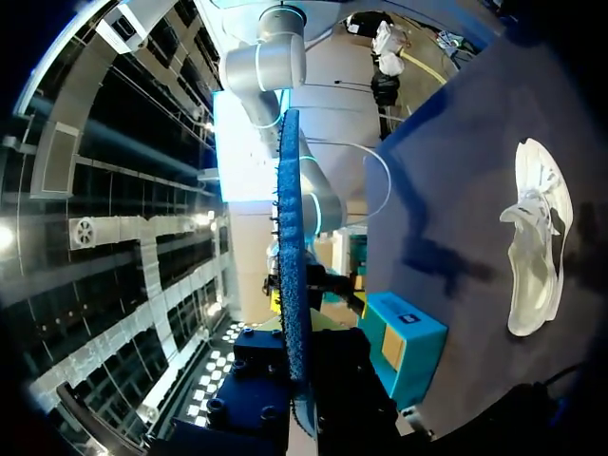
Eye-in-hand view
Depth to the surface at (136,286), please. Give it in m. No need to be exact.
Approx. 3.4 m
Depth to the surface at (408,248), please. Give it in m. No need to be exact.
Approx. 0.6 m
Depth to the surface at (200,275), please. Give it in m. No need to be exact.
Approx. 5.8 m
Depth to the surface at (315,97), please. Give it in m. No need to be exact.
Approx. 2.0 m
Depth to the surface at (159,265), please. Give it in m. No need to be exact.
Approx. 4.2 m
Depth to the surface at (198,311), please. Give it in m. No need to be exact.
Approx. 5.5 m
